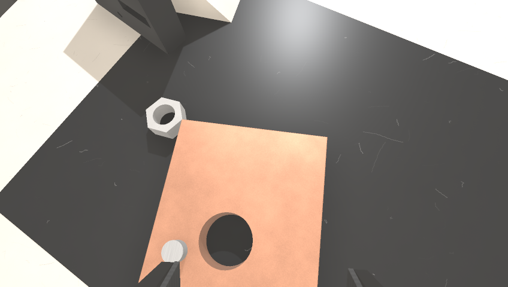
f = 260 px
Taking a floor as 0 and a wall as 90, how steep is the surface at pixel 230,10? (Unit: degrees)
46 deg
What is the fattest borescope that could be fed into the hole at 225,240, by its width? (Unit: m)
0.049 metres
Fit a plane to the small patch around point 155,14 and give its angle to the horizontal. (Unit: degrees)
90 deg
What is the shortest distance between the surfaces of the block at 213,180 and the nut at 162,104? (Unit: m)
0.005 metres
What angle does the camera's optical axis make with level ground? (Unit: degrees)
71 deg
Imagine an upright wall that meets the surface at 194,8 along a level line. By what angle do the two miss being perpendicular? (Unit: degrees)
90 deg
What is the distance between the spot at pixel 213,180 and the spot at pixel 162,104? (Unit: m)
0.110 metres
